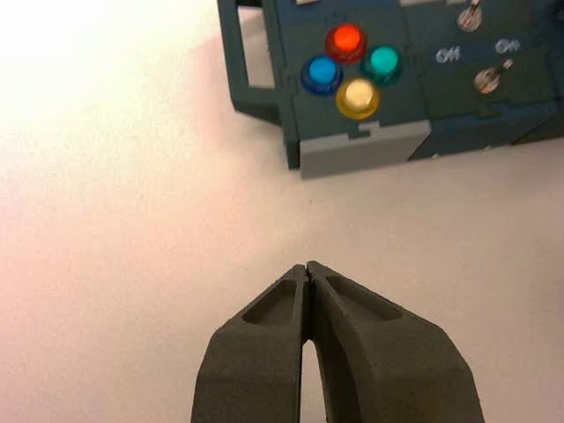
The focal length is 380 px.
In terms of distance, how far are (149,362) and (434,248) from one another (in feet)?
0.941

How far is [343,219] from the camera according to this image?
14.42 inches

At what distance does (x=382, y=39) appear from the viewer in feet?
0.982

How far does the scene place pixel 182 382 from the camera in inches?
13.78

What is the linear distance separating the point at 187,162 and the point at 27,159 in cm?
17.1

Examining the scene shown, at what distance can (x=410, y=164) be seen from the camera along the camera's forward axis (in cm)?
37.1

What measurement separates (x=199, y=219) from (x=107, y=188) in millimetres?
102

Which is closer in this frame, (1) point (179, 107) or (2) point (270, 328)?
(2) point (270, 328)

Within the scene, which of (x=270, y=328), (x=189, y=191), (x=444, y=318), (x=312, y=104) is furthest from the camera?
(x=189, y=191)

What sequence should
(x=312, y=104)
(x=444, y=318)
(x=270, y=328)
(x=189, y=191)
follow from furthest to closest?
(x=189, y=191) > (x=444, y=318) > (x=312, y=104) > (x=270, y=328)

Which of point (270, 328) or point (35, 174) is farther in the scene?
point (35, 174)

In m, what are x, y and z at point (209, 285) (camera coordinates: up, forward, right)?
(-0.071, 0.364, -0.069)

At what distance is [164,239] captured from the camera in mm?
374

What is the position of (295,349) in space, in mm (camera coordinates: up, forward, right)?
(-28, 78, 3)

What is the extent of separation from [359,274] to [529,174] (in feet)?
0.620

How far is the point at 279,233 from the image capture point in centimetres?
36.8

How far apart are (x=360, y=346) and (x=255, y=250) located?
11.50 inches

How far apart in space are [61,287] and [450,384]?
15.46 inches

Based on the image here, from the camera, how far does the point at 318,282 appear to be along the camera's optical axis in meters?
0.118

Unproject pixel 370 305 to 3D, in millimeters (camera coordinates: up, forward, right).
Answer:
(-24, 98, 23)

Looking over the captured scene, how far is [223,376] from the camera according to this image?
7.0 centimetres

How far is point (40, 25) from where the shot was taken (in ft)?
1.389
